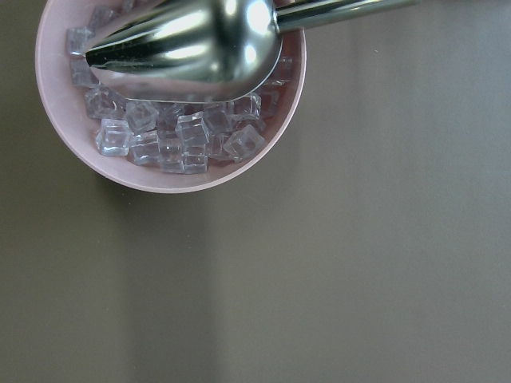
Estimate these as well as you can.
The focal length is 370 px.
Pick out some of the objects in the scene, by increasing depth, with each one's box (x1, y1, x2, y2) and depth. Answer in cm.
- metal ice scoop: [86, 0, 420, 102], 27.3 cm
- pink bowl: [35, 0, 306, 193], 29.8 cm
- clear ice cube: [66, 27, 94, 56], 30.0 cm
- clear ice cube: [264, 57, 293, 85], 31.0 cm
- clear ice cube: [70, 58, 99, 88], 31.0 cm
- clear ice cube: [228, 93, 261, 120], 31.0 cm
- clear ice cube: [96, 119, 133, 156], 31.0 cm
- clear ice cube: [88, 6, 119, 31], 31.0 cm
- clear ice cube: [224, 124, 265, 162], 31.2 cm
- clear ice cube: [203, 104, 232, 134], 31.4 cm
- clear ice cube: [125, 101, 158, 135], 31.6 cm
- clear ice cube: [85, 86, 126, 119], 31.7 cm
- clear ice cube: [176, 112, 209, 146], 31.8 cm
- clear ice cube: [153, 103, 184, 136], 32.0 cm
- clear ice cube: [205, 133, 231, 161], 32.4 cm
- clear ice cube: [258, 87, 279, 119], 32.5 cm
- clear ice cube: [129, 131, 160, 165], 32.6 cm
- clear ice cube: [183, 145, 208, 174], 32.9 cm
- clear ice cube: [158, 135, 184, 173], 32.9 cm

